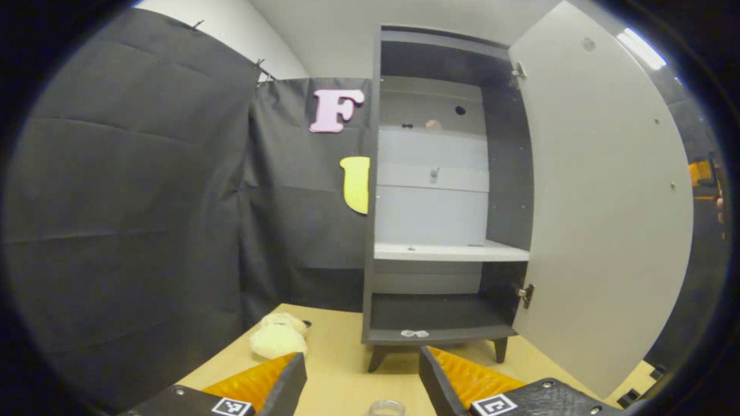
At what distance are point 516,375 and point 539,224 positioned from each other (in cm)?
38.1

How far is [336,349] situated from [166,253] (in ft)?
2.01

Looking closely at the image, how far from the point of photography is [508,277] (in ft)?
1.57

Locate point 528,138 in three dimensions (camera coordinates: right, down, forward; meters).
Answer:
(0.349, -0.181, 0.437)

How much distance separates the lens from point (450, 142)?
0.68 metres

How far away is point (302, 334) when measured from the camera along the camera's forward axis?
51.6cm

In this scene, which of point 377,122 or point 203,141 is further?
point 203,141

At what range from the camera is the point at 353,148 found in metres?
1.09

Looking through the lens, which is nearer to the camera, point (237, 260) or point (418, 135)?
point (418, 135)

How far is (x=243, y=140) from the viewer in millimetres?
967

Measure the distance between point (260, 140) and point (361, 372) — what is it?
1035mm

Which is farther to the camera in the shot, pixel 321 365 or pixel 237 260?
pixel 237 260

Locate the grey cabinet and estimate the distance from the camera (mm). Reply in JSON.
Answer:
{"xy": [444, 200], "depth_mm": 672}

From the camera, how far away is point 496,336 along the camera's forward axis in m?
0.38

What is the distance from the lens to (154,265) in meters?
0.51

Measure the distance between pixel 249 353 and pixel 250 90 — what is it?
49.02 inches

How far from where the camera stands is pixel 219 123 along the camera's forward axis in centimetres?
80.9

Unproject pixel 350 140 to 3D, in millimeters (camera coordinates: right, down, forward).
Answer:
(-86, -356, 1095)
